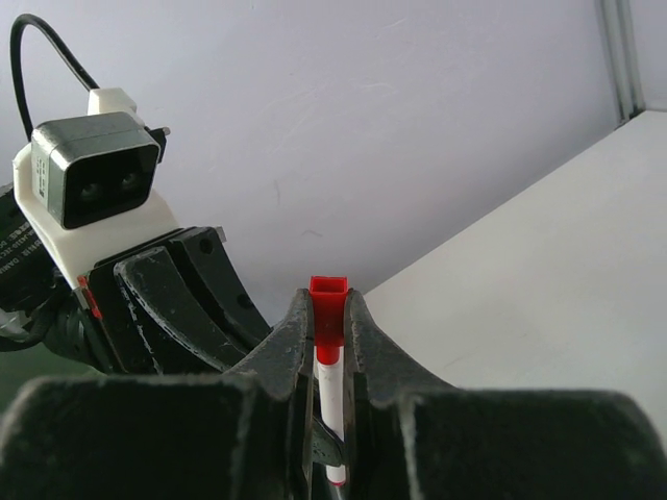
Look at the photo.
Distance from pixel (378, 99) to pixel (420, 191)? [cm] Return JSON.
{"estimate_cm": 17.6}
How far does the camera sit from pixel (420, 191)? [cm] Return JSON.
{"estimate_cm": 72.1}
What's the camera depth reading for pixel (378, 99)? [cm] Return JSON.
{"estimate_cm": 64.1}
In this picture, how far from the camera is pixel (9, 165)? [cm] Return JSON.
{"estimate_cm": 56.0}
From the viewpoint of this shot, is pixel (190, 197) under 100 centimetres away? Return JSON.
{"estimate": true}
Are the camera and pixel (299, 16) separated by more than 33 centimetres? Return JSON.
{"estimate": true}
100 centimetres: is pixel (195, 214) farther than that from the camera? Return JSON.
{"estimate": false}
